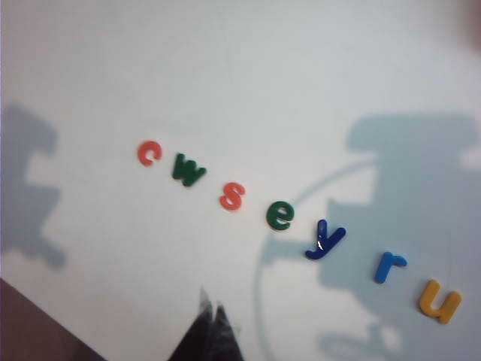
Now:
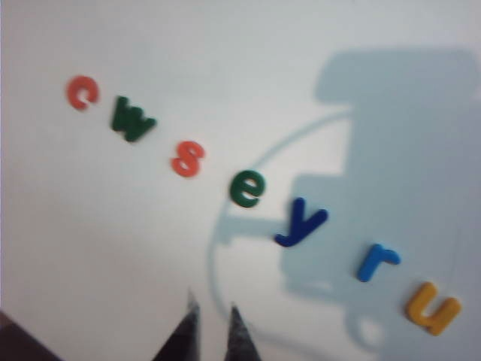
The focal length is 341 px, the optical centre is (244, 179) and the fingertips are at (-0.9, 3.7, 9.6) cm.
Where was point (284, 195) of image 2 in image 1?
[310, 218]
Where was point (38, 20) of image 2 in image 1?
[115, 102]
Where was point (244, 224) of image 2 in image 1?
[282, 246]
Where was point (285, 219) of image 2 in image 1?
[312, 237]
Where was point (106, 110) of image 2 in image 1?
[167, 164]
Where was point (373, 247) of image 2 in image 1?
[384, 254]
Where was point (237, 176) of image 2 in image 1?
[271, 206]
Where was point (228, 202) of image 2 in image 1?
[266, 228]
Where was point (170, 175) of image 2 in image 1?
[218, 210]
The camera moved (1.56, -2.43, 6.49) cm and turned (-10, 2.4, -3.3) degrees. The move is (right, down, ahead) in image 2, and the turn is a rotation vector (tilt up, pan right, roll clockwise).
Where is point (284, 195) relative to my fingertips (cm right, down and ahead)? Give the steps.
In image 1: (310, 218)
Lens distortion: small
Without the rotation = (310, 218) rotated by (10, -2.4, 3.3) degrees = (294, 162)
Parallax in y = 162 - 195 = -33 px
Pixels from centre = 162 - 179 = -17 px
Depth = (focal length * move down - pixels from centre * move ahead) / parallax = (341 * (-2.43) - (-17) * 6.49) / (-33) = (-828.63 - (-110.33)) / (-33) = -718.3 / (-33) = 21.8 cm
Right of the camera = (x - centre x) * depth / focal length = (284 - 244) * 21.8 / 341 = 2.6 cm
Down from the camera = (y - centre y) * depth / focal length = (195 - 179) * 21.8 / 341 = 1.0 cm
From the fingertips = (right, down, depth) - fingertips = (2.6, 1.0, 21.8) - (-0.9, 3.7, 9.6) = (3.5, -2.7, 12.2) cm
Between the fingers? no
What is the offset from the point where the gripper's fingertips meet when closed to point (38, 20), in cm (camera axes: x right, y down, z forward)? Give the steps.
In image 1: (115, 102)
Lens distortion: small
Without the rotation = (115, 102) rotated by (10, -2.4, 3.3) degrees = (97, 26)
Parallax in x = 97 - 38 = 59 px
Pixels from centre = 97 - 244 = -147 px
Depth = (focal length * move right - pixels from centre * move ahead) / parallax = (341 * 1.56 - (-147) * 6.49) / 59 = (531.96 - (-954.03)) / 59 = 1485.99 / 59 = 25.2 cm
Right of the camera = (x - centre x) * depth / focal length = (38 - 244) * 25.2 / 341 = -15.2 cm
Down from the camera = (y - centre y) * depth / focal length = (20 - 179) * 25.2 / 341 = -11.8 cm
From the fingertips = (right, down, depth) - fingertips = (-15.2, -11.8, 25.2) - (-0.9, 3.7, 9.6) = (-14.3, -15.5, 15.6) cm
Between the fingers? no
